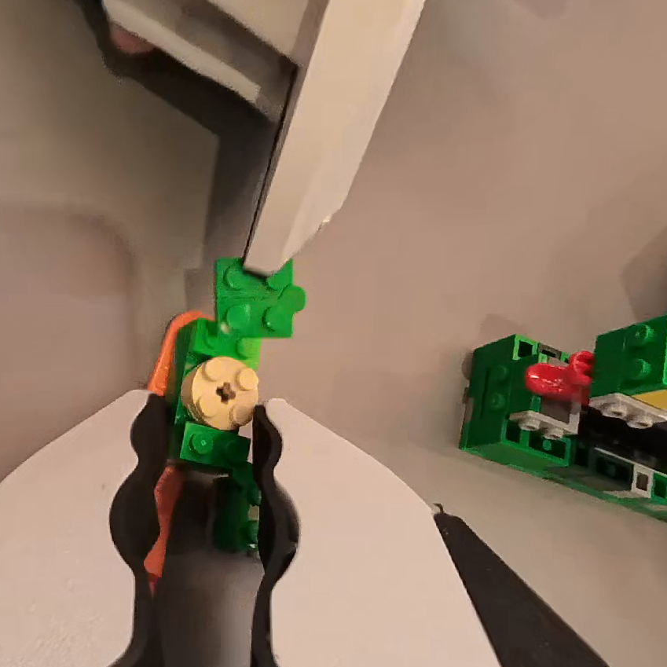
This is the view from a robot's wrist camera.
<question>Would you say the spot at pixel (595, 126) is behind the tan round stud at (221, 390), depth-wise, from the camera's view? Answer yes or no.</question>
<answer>Yes</answer>
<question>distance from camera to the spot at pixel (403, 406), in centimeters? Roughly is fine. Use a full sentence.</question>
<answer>The camera is separated from the spot at pixel (403, 406) by 19 cm.</answer>
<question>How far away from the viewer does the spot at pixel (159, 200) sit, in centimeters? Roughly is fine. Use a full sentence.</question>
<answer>Measured from the camera, the spot at pixel (159, 200) is 16 cm away.</answer>
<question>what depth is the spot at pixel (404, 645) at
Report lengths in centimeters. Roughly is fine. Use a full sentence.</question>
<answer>From the viewpoint of this photo, the spot at pixel (404, 645) is 7 cm away.</answer>
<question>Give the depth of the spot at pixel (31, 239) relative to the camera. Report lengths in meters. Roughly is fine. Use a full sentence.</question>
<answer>From where the picture was taken, the spot at pixel (31, 239) is about 0.14 m away.</answer>
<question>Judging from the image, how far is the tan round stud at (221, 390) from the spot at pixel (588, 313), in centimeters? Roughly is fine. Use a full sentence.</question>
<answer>The distance separating the tan round stud at (221, 390) and the spot at pixel (588, 313) is roughly 15 cm.</answer>
